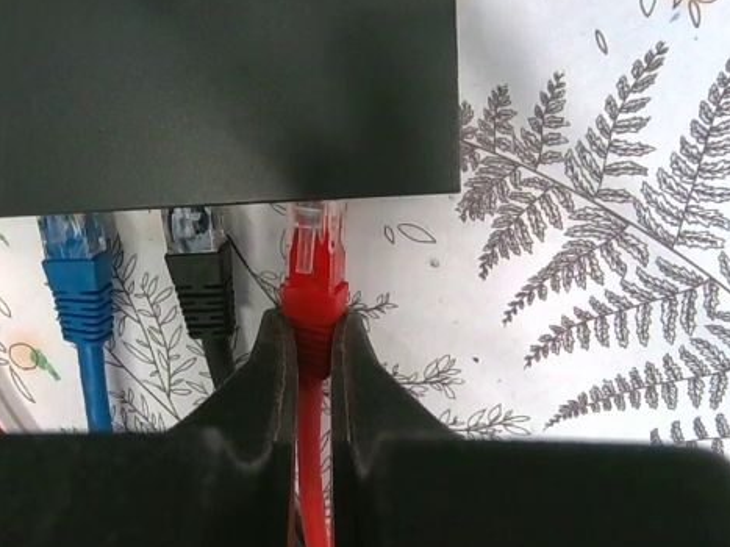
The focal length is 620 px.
**Depth-wise, the spot at (383, 230) or the switch box at (138, 22): which comes first?**
the switch box at (138, 22)

**From this vantage point, how far off is the spot at (679, 5)? Roughly is fine. Spell it out.**
thirteen centimetres

**which one is more distant the spot at (94, 422) or the spot at (536, 55)**
the spot at (94, 422)

**Which is farther out, the spot at (608, 202) or the spot at (72, 361)?**
the spot at (72, 361)

**In three-dimensional space, how far apart are the switch box at (138, 22) and the spot at (608, 202)? Roughly is fine. Spell it out.**
eleven centimetres

**What's the distance to the spot at (613, 369) from the camera position? Roughly is fine. Spell it out.**
fifteen centimetres

